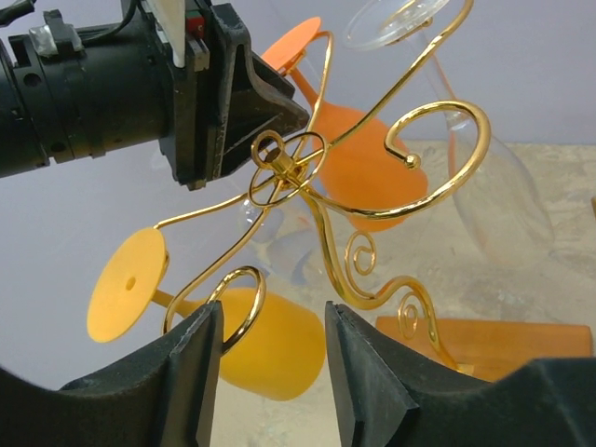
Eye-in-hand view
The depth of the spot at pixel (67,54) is 16.3 cm.
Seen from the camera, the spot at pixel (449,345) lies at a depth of 42.2 cm.
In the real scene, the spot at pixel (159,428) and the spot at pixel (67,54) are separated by 15.9 cm, point to point.
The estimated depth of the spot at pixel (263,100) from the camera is 22.1 cm.
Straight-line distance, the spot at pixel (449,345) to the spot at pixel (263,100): 33.0 cm.
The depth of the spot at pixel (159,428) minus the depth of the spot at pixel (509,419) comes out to 2.8 cm.
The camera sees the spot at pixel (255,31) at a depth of 64.0 cm.
